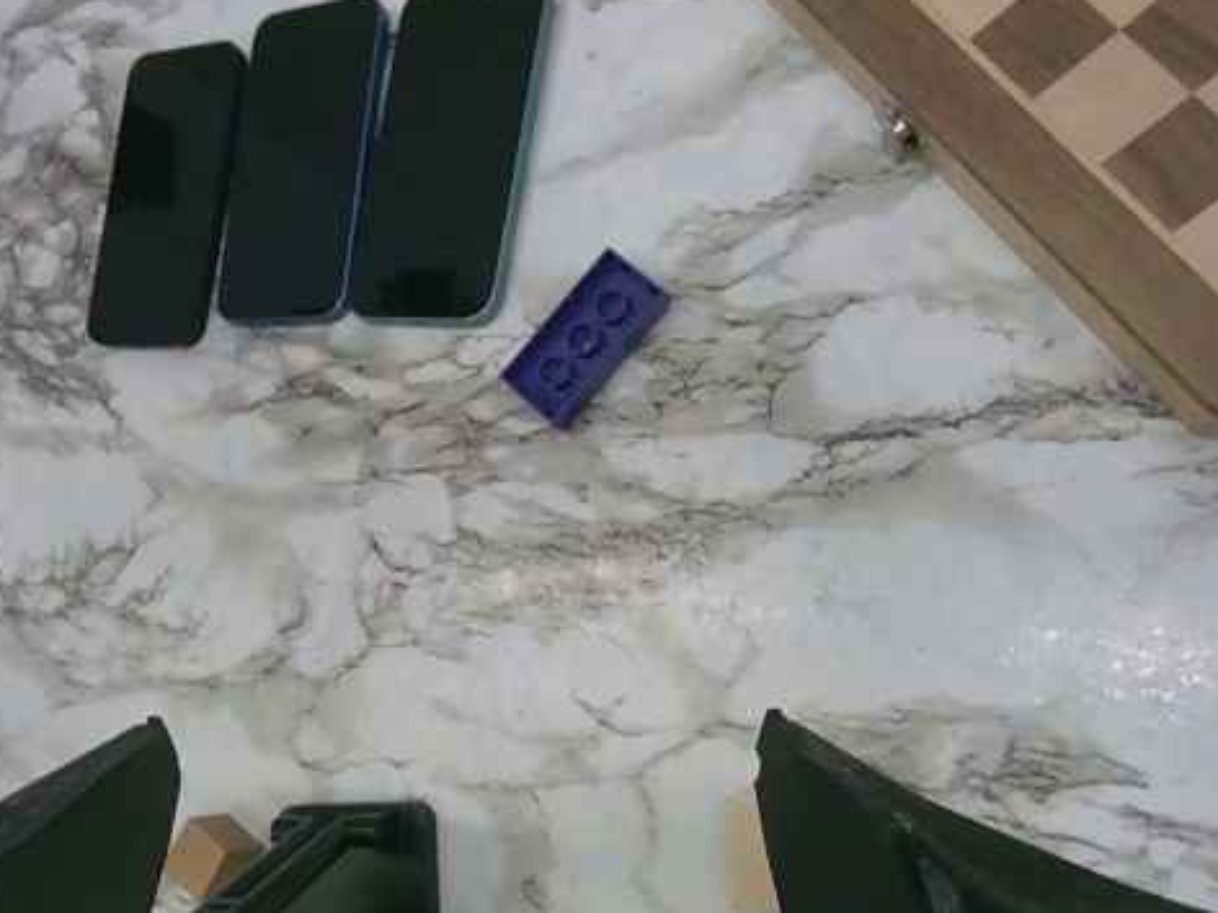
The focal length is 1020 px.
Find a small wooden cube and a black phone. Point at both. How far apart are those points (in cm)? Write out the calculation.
Small wooden cube: pixel (215, 849), depth ≈ 40.8 cm
Black phone: pixel (169, 192), depth ≈ 48.1 cm
Gap across the image ≈ 30.0 cm
Depth gap = 48.1 - 40.8 = 7.3 cm
Total distance = √(gap across the image² + depth gap²) = √(30.0² + 7.3²) = 30.9 cm
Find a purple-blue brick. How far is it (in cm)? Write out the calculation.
Location: (610, 310)
Edge pixels: (532, 403), (640, 275)
Apparent size = √((640 - 532)² + (403 - 275)²) = 167 px
True size ≈ 6.2 cm
Distance from the camera = focal length × true size / apparent size = 1020 × 6.2 / 167 = 37.9 cm
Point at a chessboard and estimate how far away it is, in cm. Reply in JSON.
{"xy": [1131, 130], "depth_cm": 30.3}
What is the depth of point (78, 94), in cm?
52.5
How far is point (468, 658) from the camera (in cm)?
39.9
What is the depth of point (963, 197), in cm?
34.1
